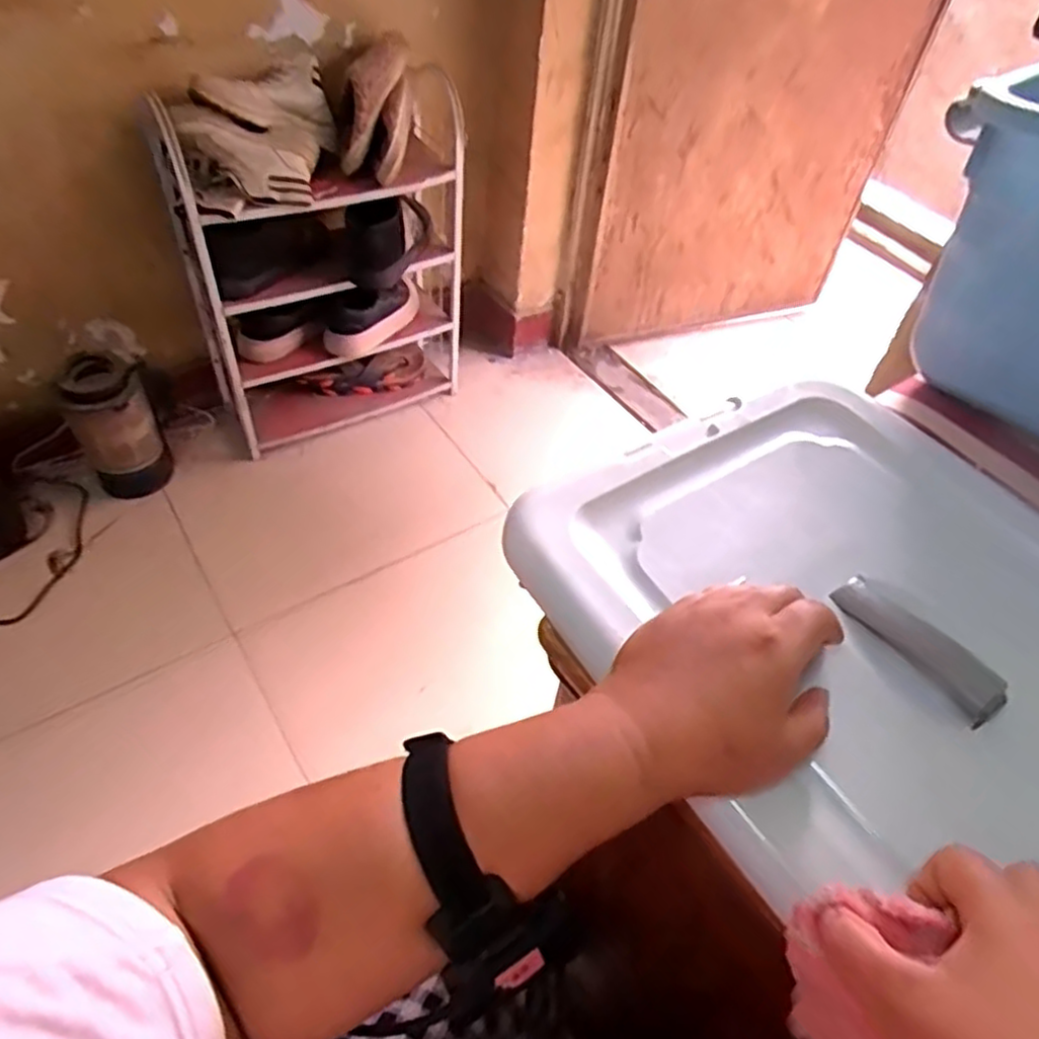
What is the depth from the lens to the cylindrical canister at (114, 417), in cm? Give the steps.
Edges: (82, 353), (144, 497)
Physical size across the line of sight ≈ 30.3 cm
Size in the image = √((144 − 82)² + (497 − 353)²) = 157 px
Focal length ≈ 720 px
Depth = focal length × physical size / size in the image = 720 × 30.3 / 157 = 139.0 cm
